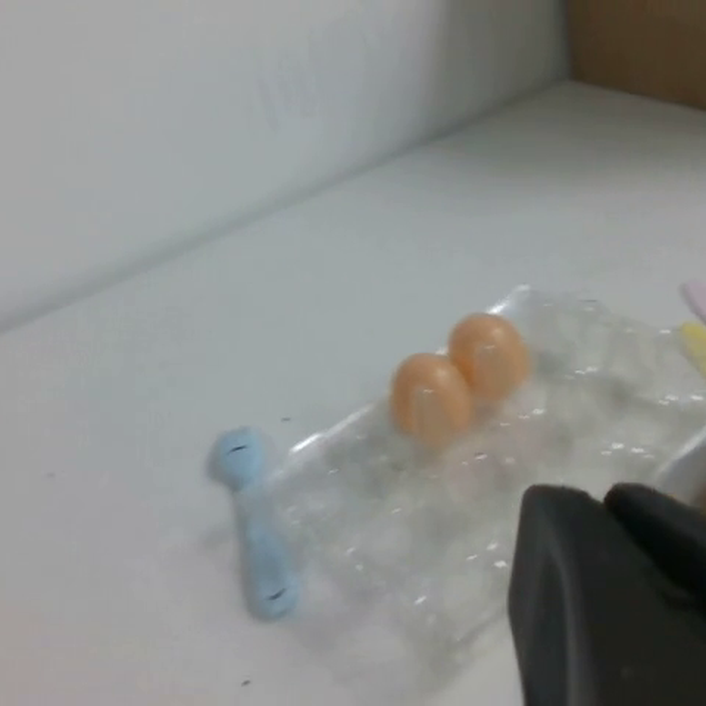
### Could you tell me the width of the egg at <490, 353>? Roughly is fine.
4 cm

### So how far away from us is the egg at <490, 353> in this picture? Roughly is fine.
51 cm

